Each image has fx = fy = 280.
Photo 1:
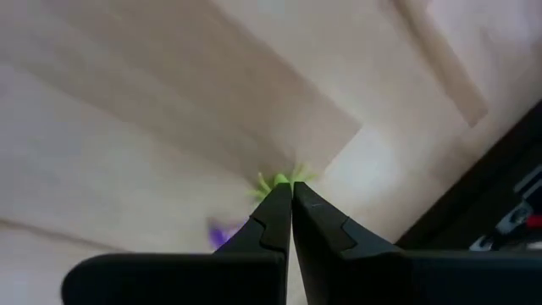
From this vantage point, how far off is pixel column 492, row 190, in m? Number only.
0.140
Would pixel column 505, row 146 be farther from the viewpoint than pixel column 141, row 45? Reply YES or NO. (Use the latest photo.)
YES
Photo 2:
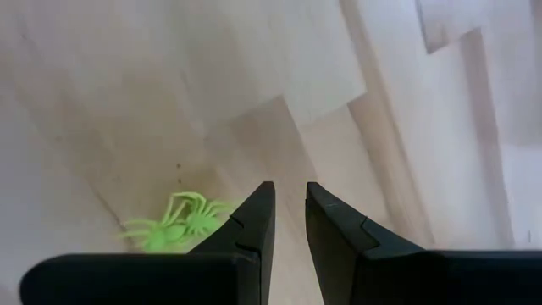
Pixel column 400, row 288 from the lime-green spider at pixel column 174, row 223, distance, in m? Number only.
0.100
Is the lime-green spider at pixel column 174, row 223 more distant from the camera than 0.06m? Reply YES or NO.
YES
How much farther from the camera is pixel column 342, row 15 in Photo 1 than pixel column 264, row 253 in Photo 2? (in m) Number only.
0.025
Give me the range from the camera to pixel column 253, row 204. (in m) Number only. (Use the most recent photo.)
0.083
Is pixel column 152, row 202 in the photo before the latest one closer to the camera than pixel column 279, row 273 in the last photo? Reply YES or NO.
YES
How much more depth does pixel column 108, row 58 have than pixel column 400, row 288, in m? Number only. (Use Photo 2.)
0.055
